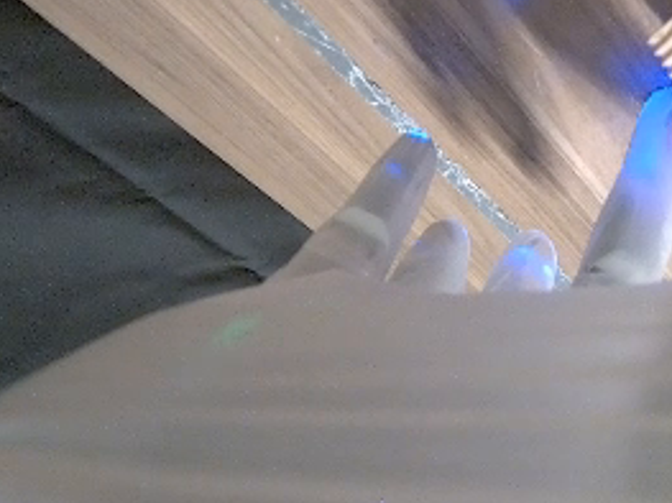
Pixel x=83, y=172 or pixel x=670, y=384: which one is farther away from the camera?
pixel x=83, y=172
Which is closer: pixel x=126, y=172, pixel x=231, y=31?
pixel x=231, y=31
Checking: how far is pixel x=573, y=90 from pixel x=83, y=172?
roughly 0.377 meters
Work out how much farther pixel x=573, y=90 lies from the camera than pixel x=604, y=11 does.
roughly 0.031 meters
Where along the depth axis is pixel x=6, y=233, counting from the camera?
roughly 0.450 meters
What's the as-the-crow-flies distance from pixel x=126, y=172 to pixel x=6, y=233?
roughly 0.076 meters
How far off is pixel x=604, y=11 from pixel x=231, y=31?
roughly 0.189 meters
